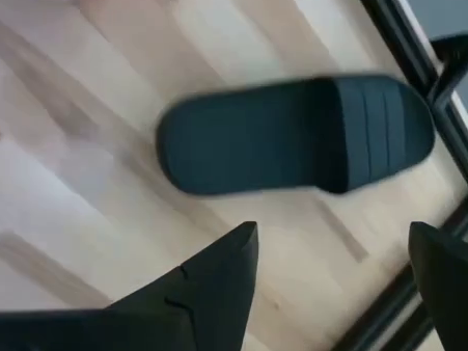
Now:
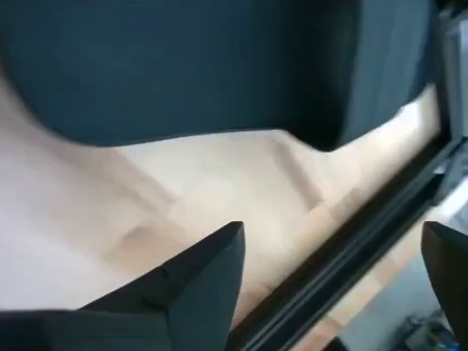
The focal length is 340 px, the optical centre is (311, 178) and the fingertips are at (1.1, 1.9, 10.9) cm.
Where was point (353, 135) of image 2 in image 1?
[360, 182]
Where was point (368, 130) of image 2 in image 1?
[374, 179]
